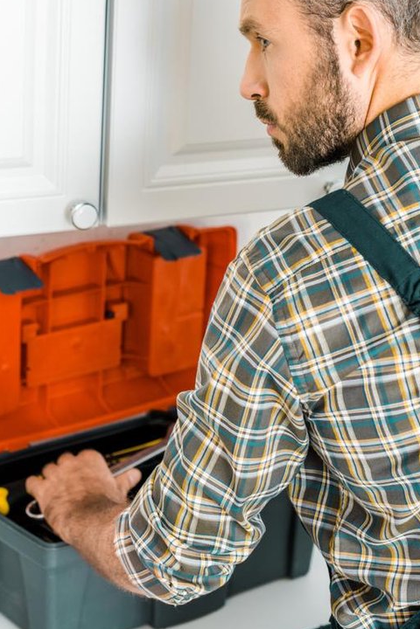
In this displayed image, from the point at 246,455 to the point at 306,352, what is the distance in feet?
0.37

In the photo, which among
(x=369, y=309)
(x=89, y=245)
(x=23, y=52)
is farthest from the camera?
(x=89, y=245)

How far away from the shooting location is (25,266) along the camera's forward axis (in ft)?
4.86

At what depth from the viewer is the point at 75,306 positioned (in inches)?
62.4

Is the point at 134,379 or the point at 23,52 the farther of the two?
the point at 134,379

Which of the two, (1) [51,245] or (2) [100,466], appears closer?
(2) [100,466]

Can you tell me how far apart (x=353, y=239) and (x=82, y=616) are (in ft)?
2.34

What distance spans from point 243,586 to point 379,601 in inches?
22.3

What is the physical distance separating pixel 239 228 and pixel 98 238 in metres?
0.29

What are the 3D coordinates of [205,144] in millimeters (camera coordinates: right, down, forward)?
(-6, -219, 1349)

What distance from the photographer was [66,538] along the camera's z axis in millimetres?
1220

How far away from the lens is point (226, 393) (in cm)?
95

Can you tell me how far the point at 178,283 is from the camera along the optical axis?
5.42 feet

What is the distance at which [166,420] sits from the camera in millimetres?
1632

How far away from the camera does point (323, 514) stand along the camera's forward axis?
106 cm

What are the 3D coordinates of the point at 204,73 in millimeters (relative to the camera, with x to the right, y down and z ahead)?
(-7, -302, 1313)

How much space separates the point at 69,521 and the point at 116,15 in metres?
0.59

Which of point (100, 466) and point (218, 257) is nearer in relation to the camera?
point (100, 466)

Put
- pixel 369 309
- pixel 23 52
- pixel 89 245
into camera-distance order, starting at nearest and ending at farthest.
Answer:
pixel 369 309
pixel 23 52
pixel 89 245

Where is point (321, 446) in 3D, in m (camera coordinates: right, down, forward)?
(0.10, 0.12, 0.98)

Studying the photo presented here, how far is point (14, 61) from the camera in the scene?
3.82ft

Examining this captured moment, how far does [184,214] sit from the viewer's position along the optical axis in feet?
4.43

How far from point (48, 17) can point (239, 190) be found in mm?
361
